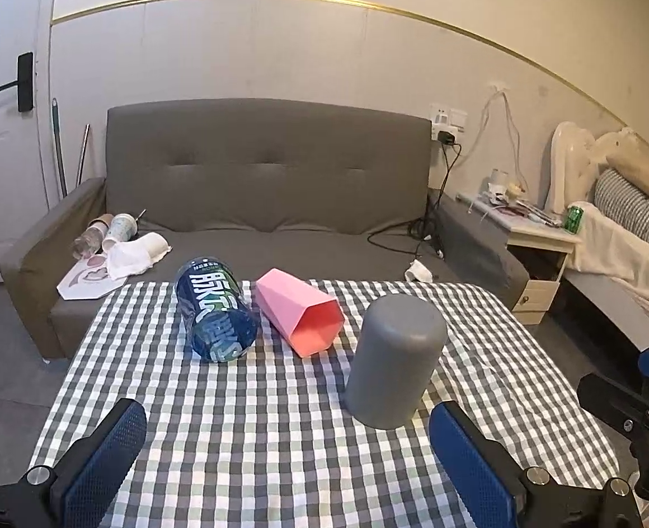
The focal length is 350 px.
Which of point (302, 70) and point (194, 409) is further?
point (302, 70)

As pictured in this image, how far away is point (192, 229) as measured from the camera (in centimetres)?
111.2

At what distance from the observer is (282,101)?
1073 millimetres

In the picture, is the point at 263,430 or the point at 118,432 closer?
the point at 118,432

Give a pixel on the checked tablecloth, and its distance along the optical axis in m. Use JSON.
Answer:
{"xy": [278, 481], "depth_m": 0.216}

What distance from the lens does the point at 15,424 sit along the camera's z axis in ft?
1.982

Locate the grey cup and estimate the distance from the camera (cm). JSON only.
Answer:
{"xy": [394, 361], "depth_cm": 24.3}

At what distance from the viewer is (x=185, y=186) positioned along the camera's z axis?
1068 millimetres

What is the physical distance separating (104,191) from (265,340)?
105.3 cm

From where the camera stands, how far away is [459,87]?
1.208 meters

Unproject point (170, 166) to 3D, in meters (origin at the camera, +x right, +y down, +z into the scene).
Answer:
(-0.504, -0.339, 1.042)

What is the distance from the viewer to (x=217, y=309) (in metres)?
0.293

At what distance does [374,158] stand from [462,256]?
0.452 meters

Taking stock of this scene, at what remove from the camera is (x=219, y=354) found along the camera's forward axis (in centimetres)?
33.1

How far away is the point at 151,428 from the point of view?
0.237 meters

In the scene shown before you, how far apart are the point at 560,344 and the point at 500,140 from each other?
952mm

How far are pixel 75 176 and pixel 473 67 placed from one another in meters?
1.661

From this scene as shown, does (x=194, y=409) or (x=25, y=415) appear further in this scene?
(x=25, y=415)

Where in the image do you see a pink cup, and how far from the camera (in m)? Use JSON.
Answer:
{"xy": [300, 311], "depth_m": 0.323}

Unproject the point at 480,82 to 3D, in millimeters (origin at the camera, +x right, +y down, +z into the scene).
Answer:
(673, -778, 1208)
